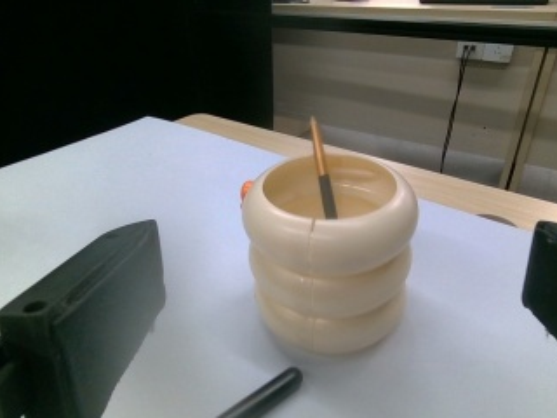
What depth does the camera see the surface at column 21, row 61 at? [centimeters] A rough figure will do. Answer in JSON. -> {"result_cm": 88}
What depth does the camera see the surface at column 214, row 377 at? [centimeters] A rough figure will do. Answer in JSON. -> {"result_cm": 23}
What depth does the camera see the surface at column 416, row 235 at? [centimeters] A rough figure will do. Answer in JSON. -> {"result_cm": 33}
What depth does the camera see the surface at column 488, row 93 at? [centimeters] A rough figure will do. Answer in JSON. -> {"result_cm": 124}
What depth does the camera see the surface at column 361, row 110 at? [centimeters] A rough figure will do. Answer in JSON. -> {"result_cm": 157}
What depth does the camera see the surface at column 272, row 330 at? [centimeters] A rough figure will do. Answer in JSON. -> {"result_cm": 24}
